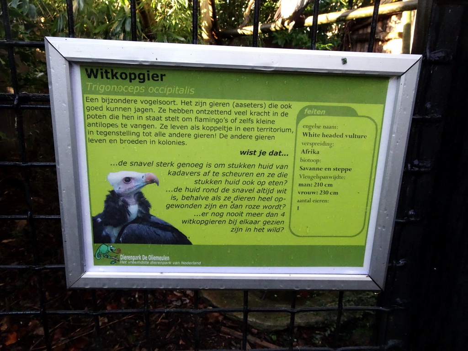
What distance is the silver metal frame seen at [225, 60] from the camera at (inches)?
Estimated at 12.9 in.
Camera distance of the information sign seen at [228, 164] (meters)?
The information sign seen at [228, 164] sits about 0.352 m away.
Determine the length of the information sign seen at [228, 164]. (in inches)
About 12.6 in.
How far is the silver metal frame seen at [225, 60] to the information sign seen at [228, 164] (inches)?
I get 3.7 in.
